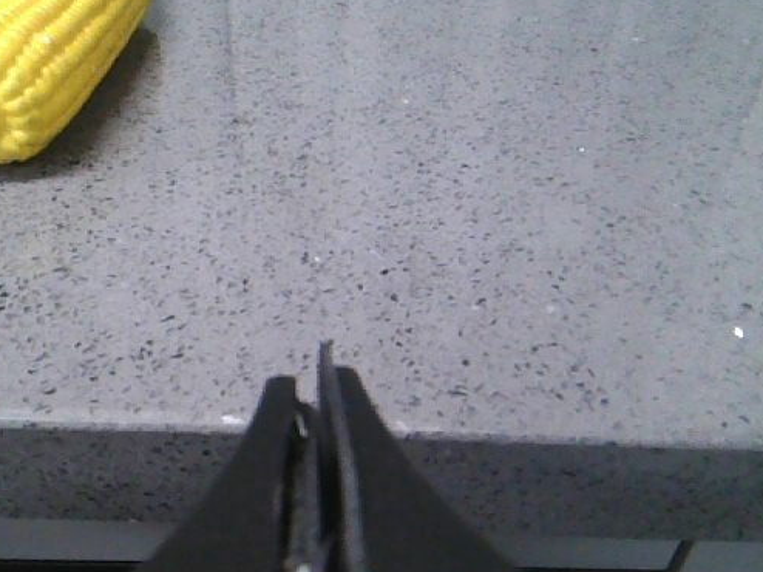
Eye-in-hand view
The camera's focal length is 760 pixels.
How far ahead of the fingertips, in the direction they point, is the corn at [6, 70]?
148 millimetres

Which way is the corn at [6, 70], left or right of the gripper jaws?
left

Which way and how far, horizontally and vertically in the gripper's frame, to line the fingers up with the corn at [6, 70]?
98 millimetres to the left; 31 millimetres up

